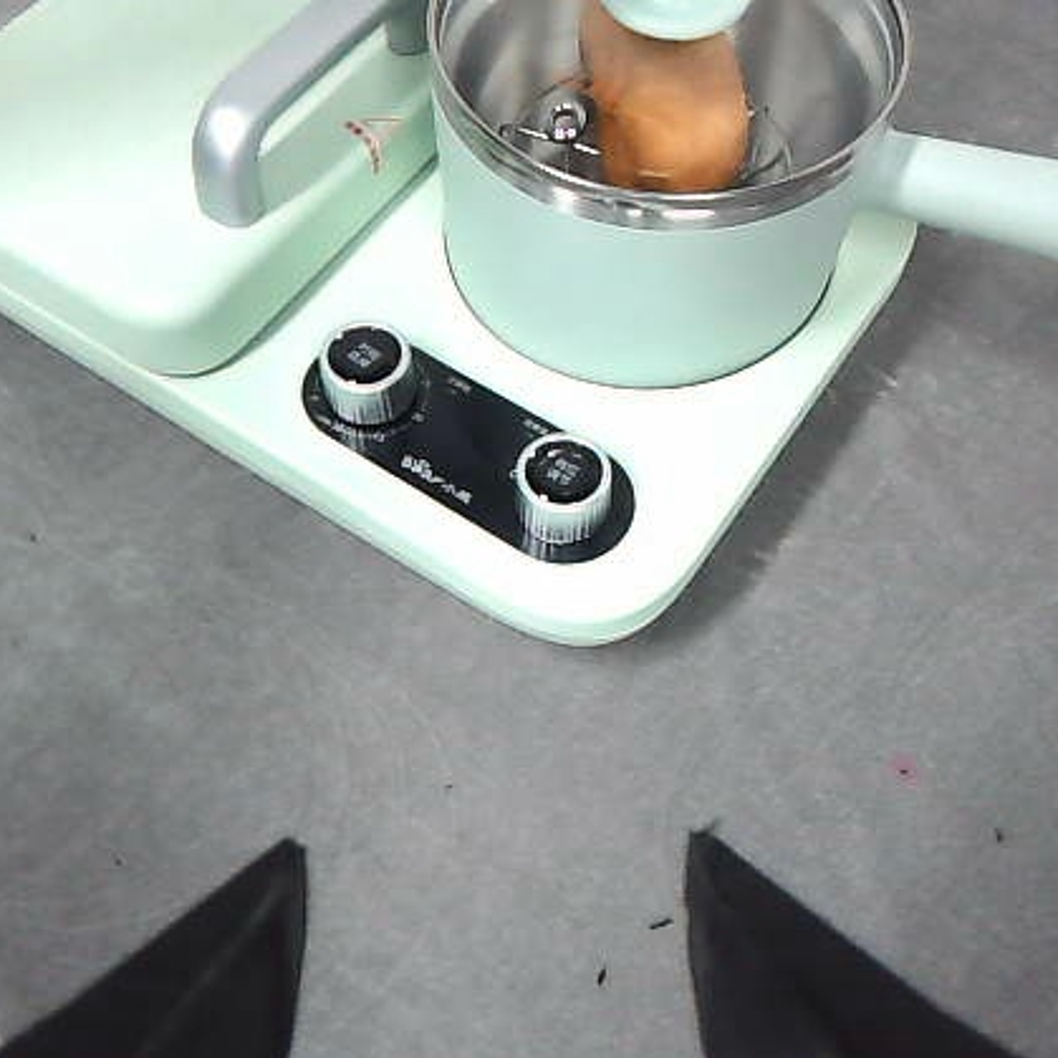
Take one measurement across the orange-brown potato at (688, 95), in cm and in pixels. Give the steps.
Actual size: about 5.1 cm
Edge pixels: (592, 95), (746, 95)
Apparent size = 746 - 592 = 154 px
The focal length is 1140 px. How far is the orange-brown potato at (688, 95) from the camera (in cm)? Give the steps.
Depth = focal length * actual size / apparent size = 1140 * 5.1 / 154 = 37.8 cm
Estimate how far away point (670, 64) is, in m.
0.366
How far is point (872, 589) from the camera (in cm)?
44.7
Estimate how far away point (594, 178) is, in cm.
40.7
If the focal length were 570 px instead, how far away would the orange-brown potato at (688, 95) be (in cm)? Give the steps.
Depth = focal length * actual size / apparent size = 570 * 5.1 / 154 = 18.9 cm
